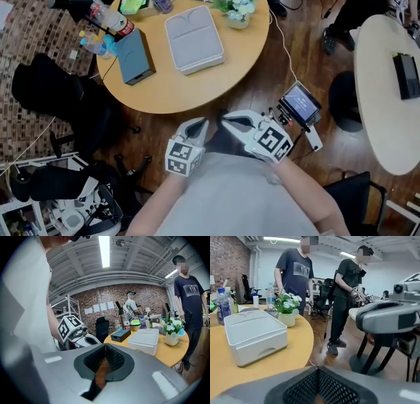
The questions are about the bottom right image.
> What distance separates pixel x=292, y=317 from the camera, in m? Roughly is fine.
roughly 0.50 metres
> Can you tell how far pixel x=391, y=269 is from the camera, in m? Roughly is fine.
roughly 2.73 metres
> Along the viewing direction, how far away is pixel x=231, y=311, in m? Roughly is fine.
roughly 0.45 metres
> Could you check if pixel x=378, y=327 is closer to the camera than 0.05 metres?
no
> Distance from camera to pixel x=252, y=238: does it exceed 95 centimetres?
yes
